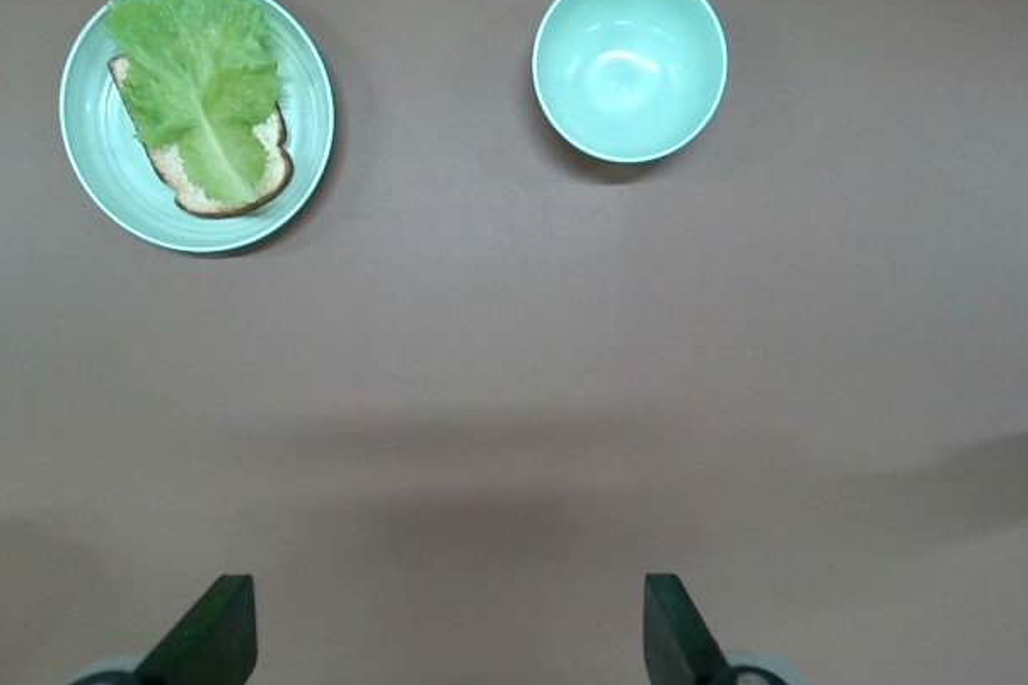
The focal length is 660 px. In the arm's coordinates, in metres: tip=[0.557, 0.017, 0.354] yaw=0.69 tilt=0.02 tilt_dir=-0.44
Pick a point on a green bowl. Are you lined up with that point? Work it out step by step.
Green bowl: pixel (628, 58)
Where the gripper would land: (476, 368)
Error right in the image ≈ 0.120 m
Error up in the image ≈ 0.235 m
Image right, in the arm's axes = (cos(yaw), sin(yaw)) = (cos(0.69), sin(0.69)) = (0.771, 0.637)
Image up, in the arm's axes = (-sin(yaw), cos(yaw)) = (-0.637, 0.771)
Move = error right * image right + error up * image up = 0.120 * (0.771, 0.637) + 0.235 * (-0.637, 0.771) = (-0.057, 0.258) m
Goal = tip + move = (0.557, 0.017) + (-0.057, 0.258) = (0.500, 0.275) m
Distance to move = sqrt((-0.057)^2 + 0.258^2) = 0.264 m
Lined up (within 0.02 m)? 0.264 >= 0.02, so no
